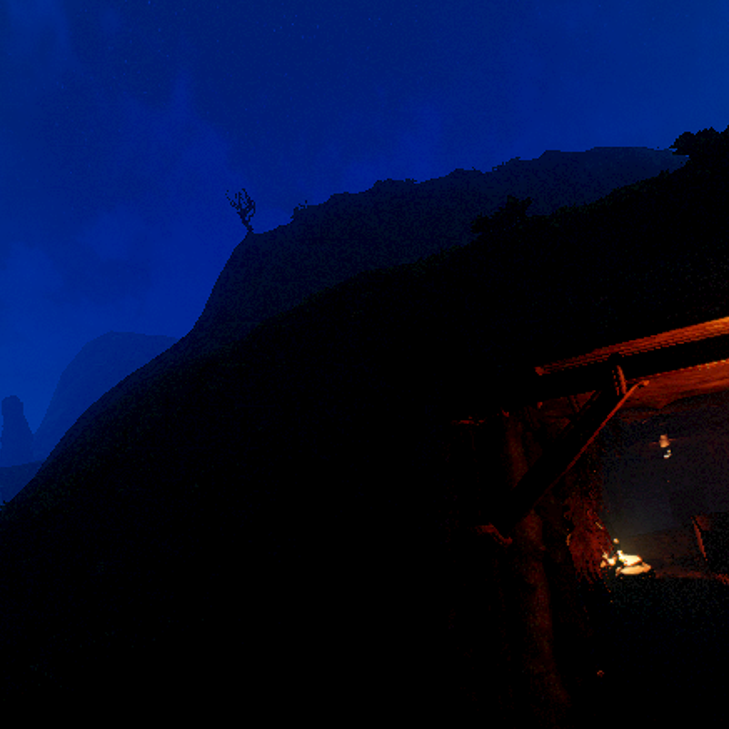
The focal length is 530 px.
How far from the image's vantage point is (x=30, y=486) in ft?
56.6

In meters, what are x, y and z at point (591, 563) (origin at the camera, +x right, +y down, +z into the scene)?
(3.44, 3.01, 7.79)

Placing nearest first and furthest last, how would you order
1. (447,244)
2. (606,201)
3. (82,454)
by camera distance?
(606,201) → (82,454) → (447,244)

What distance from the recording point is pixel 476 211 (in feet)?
117

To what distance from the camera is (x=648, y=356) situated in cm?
382

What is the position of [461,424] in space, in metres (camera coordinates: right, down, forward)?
(0.81, 0.50, 4.40)

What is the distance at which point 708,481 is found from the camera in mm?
25820

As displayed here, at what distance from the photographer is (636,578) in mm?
8960

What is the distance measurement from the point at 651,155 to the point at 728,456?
30.9 metres

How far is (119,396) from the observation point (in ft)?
94.6

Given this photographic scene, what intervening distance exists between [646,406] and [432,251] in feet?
88.6

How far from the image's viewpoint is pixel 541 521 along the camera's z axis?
5.91 m

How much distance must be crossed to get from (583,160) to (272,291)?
24974mm

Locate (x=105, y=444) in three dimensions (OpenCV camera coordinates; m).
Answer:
(-7.38, 2.31, 15.46)

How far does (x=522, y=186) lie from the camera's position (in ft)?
123

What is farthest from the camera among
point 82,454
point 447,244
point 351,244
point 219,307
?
point 219,307

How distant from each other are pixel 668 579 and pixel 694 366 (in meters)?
9.55

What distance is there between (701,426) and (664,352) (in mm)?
16404

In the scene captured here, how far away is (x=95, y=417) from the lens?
27.7 m

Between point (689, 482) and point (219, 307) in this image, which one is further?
point (219, 307)

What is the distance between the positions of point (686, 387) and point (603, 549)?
3.36m

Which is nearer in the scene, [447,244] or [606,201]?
[606,201]

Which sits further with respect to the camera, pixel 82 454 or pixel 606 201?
pixel 82 454
